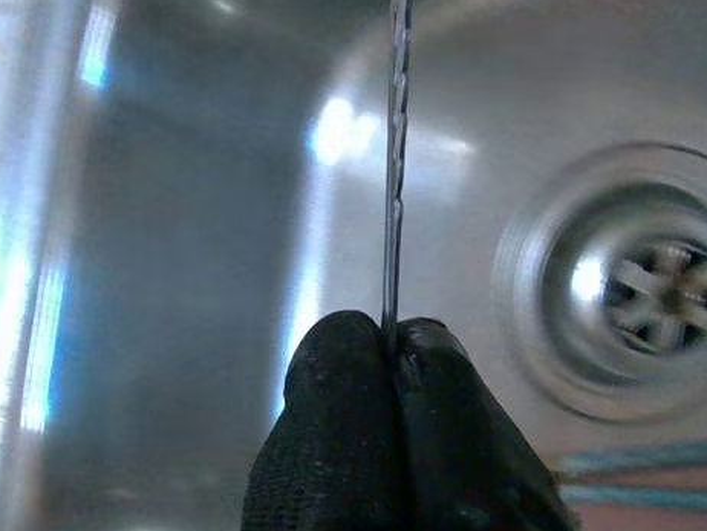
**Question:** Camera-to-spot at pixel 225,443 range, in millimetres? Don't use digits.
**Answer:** three hundred sixteen millimetres

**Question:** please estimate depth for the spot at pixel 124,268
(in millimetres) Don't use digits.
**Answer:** three hundred five millimetres

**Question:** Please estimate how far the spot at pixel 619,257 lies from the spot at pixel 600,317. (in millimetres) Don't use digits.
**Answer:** twenty-five millimetres

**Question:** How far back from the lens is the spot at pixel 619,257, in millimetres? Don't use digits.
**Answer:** two hundred forty-eight millimetres

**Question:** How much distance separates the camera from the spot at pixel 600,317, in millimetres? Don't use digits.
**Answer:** two hundred forty-nine millimetres

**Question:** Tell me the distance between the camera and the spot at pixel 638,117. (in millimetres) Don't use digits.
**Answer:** two hundred forty-six millimetres

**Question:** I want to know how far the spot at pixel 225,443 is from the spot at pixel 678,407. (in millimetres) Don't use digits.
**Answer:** two hundred ten millimetres

